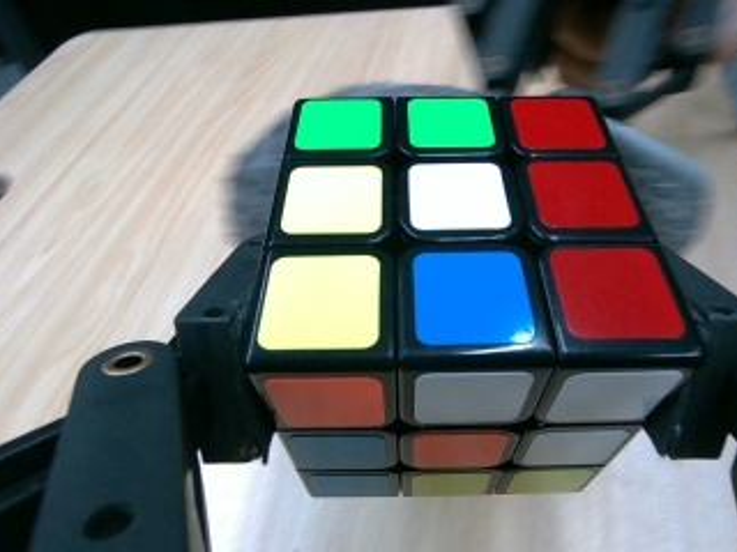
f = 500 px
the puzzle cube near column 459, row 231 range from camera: 78 millimeters
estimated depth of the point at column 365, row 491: 105 millimeters
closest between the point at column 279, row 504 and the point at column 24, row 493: the point at column 24, row 493
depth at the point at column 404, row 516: 188 millimeters
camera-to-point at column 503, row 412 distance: 77 millimeters
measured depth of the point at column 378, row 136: 90 millimeters
